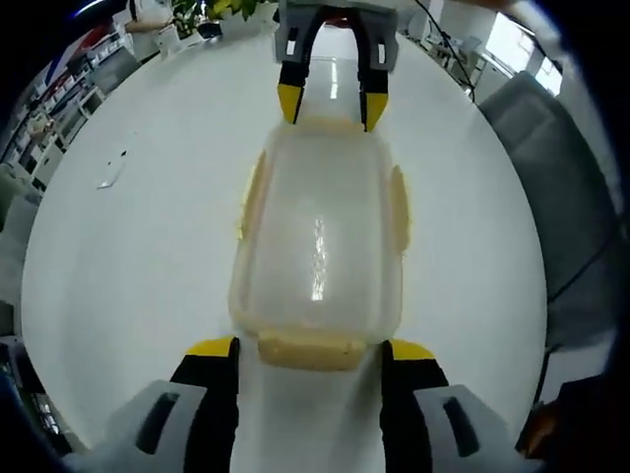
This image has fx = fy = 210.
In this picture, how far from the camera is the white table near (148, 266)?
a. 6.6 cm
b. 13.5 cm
b.
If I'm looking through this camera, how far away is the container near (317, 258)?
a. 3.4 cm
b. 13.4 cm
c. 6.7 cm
b.
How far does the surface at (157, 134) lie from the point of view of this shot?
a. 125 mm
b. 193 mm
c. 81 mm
b.
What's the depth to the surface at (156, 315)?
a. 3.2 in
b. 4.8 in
b.
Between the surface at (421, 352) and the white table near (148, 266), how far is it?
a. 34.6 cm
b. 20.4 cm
b.
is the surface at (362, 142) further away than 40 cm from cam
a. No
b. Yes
a.
